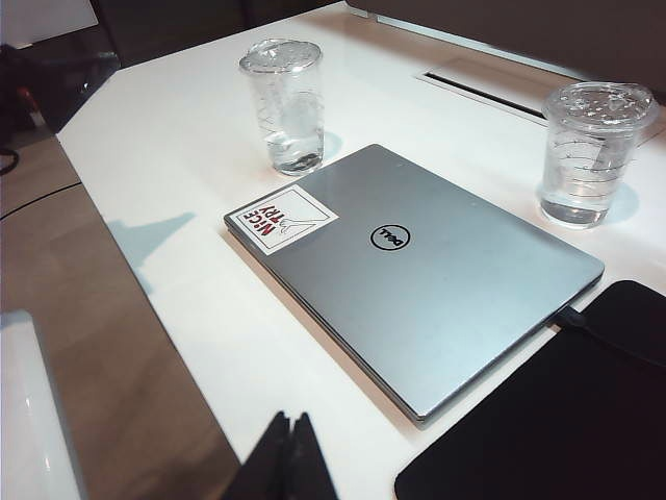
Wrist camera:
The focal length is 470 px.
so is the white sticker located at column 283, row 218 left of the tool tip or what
yes

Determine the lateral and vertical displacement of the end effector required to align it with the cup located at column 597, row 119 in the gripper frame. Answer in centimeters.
right by 22.9 centimeters / down by 4.0 centimeters

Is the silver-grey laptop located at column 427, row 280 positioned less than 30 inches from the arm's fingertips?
yes

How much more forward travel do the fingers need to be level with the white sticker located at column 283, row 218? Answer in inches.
approx. 16.0 inches

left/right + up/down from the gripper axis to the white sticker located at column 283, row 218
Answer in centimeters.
left by 6.2 centimeters / down by 16.6 centimeters

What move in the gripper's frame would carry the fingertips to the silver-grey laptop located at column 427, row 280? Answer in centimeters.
right by 8.4 centimeters / down by 17.0 centimeters / forward by 29.4 centimeters

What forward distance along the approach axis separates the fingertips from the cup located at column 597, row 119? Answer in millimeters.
approx. 359 millimeters

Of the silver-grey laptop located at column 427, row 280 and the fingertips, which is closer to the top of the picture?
the silver-grey laptop located at column 427, row 280

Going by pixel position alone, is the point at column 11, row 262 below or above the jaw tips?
above

